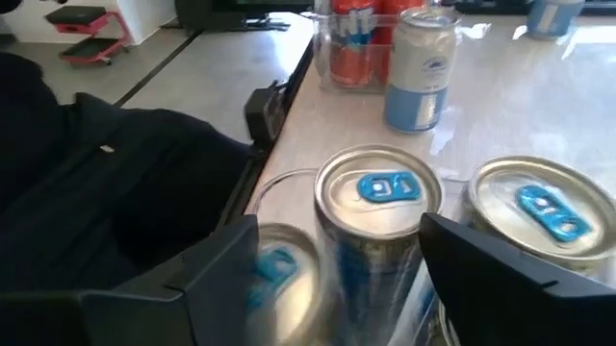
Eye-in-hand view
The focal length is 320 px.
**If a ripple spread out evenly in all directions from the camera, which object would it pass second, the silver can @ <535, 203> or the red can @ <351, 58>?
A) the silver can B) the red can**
B) the red can

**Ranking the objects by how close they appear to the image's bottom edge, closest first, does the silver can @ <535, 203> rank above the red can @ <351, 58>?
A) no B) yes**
B) yes

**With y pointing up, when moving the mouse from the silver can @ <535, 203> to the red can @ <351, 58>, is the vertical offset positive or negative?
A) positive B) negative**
A) positive

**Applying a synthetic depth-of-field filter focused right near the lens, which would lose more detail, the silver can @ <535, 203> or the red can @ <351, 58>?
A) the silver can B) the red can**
B) the red can

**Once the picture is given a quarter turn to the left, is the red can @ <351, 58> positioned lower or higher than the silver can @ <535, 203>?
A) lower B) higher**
A) lower

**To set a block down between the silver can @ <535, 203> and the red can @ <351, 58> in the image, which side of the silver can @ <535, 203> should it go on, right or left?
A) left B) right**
A) left

